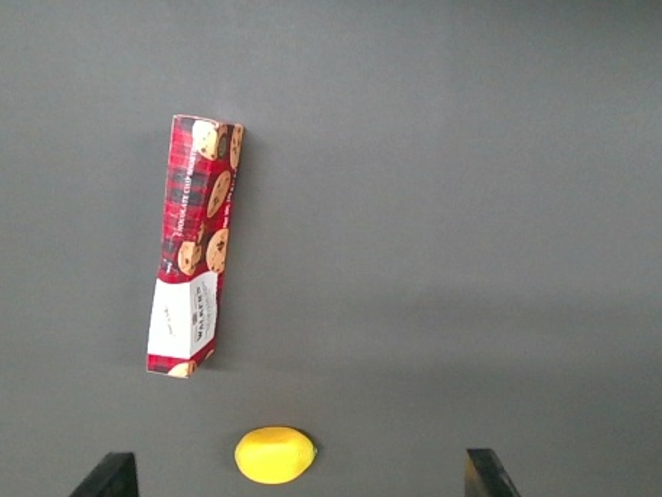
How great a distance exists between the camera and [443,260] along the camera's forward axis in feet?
1.856

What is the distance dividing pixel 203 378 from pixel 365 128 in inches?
11.97

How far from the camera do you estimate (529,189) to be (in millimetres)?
553

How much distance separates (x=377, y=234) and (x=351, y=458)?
0.246 meters

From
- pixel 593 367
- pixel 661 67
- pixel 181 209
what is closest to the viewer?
pixel 181 209

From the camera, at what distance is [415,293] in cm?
57.1

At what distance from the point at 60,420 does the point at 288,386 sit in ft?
0.807

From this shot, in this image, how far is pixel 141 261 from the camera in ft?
1.835

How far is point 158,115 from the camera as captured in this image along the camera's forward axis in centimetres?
53.8

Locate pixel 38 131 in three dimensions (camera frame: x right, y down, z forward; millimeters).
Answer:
(-278, -111, 541)

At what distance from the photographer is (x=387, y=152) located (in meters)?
0.547

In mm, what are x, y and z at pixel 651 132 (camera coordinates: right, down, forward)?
(311, -112, 543)

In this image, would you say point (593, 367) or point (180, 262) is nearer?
point (180, 262)

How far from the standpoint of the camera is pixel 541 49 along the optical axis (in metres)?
0.530

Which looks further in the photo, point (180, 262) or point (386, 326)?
point (386, 326)

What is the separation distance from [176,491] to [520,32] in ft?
1.924

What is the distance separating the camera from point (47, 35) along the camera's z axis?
52.8cm

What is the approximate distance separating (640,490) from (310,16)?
610 mm

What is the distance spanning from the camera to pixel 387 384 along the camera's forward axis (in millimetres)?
587

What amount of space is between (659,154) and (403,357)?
323mm

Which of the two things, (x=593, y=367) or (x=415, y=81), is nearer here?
(x=415, y=81)

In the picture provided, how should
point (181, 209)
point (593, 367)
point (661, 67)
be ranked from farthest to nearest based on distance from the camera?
point (593, 367), point (661, 67), point (181, 209)

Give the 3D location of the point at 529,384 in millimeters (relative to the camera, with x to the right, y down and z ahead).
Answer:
(211, 145, 586)
